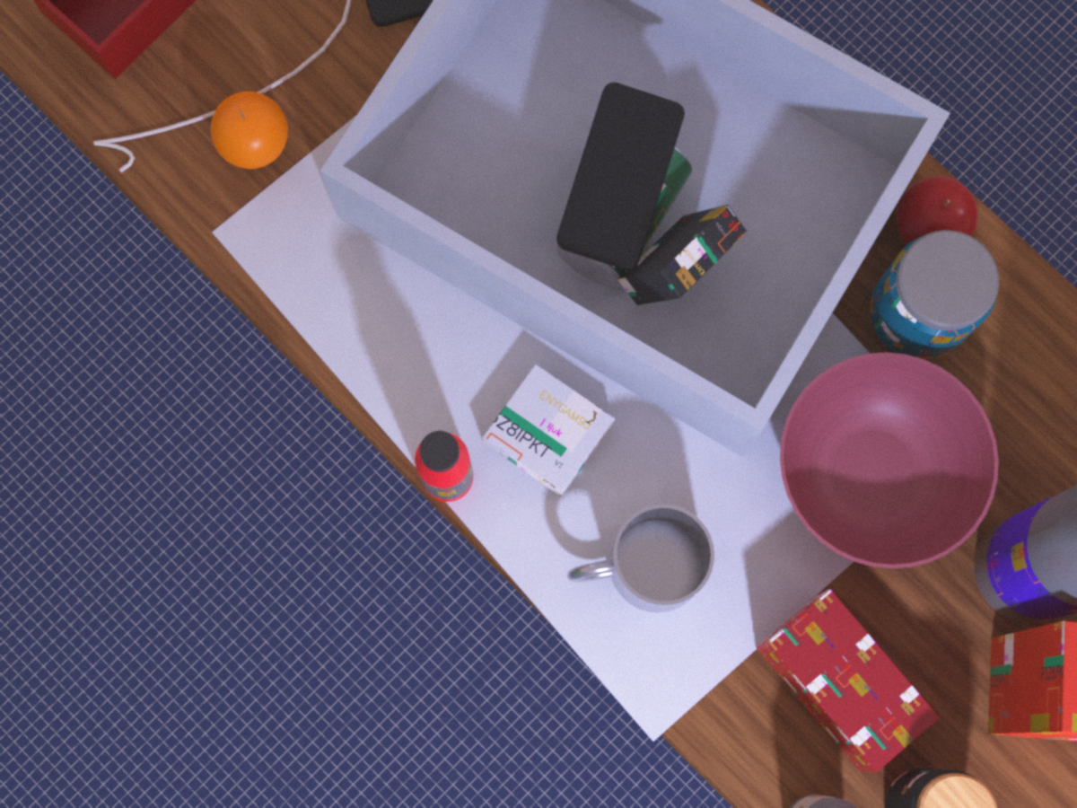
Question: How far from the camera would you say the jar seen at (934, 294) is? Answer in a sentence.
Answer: It's 134 cm away.

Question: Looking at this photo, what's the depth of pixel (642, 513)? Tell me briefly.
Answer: 134 cm, roughly.

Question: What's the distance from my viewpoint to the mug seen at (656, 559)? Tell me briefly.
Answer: About 140 cm from the camera.

